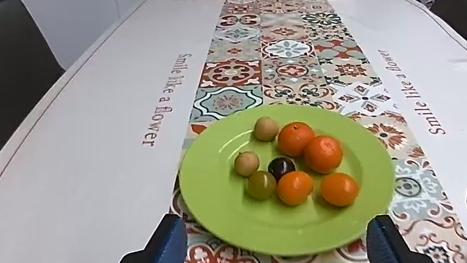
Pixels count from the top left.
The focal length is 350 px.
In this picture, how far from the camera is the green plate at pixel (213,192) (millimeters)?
332 millimeters
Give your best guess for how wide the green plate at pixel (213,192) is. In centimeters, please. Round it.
22 centimeters
